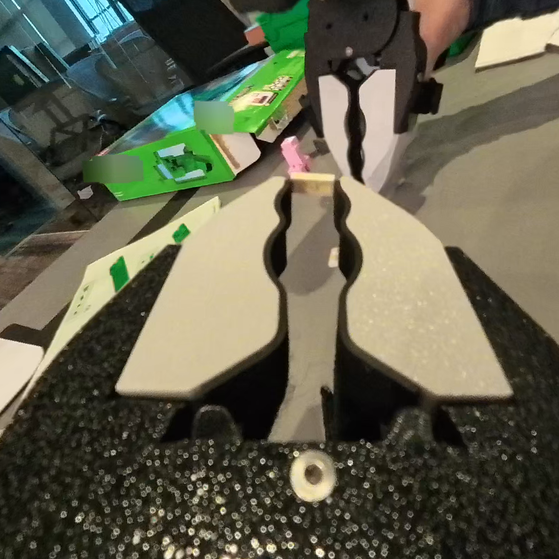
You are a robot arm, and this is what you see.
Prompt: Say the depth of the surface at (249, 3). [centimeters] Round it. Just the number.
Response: 17

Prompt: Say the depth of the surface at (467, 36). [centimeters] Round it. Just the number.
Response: 39

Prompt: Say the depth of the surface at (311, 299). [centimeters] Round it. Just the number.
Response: 26

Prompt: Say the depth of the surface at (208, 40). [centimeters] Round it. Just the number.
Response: 127

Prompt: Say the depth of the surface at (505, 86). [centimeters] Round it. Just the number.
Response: 31

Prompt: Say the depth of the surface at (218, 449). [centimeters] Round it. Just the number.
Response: 6

